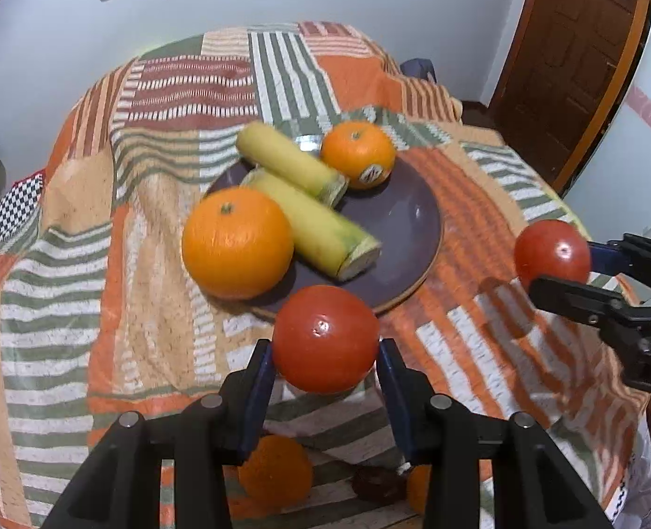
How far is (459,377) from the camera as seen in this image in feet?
0.485

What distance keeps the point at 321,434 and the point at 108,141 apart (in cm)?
37.6

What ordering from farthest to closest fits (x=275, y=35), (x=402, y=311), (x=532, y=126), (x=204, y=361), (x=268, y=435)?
1. (x=532, y=126)
2. (x=275, y=35)
3. (x=402, y=311)
4. (x=204, y=361)
5. (x=268, y=435)

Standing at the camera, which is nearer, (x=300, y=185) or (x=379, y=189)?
(x=300, y=185)

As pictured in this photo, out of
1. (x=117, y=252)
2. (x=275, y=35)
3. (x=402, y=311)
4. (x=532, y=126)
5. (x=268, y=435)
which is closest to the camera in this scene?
(x=268, y=435)

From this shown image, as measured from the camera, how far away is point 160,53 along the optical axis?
1.059 ft

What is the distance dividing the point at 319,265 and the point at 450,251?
0.102m

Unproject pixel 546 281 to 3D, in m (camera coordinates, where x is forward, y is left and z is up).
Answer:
(0.107, -0.105, -0.007)

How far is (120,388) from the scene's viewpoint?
0.140 metres

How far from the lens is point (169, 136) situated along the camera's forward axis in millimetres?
270

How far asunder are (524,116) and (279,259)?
2165mm

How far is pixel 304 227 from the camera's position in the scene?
182 mm

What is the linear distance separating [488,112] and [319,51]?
197.1 centimetres

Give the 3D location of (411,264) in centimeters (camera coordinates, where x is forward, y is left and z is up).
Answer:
(19.2, -5.9, 0.1)

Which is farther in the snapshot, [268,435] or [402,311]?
[402,311]

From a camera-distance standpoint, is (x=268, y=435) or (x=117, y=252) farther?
(x=117, y=252)

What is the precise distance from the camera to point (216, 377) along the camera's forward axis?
0.150 m

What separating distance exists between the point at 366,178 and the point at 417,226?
55 mm

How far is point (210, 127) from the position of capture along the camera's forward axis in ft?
0.985

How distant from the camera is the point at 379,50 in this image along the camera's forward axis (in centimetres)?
44.8

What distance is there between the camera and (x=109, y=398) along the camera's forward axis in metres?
0.133

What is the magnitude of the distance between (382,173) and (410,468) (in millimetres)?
206

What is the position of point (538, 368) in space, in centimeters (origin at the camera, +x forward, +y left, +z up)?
(14.3, -14.0, -6.7)
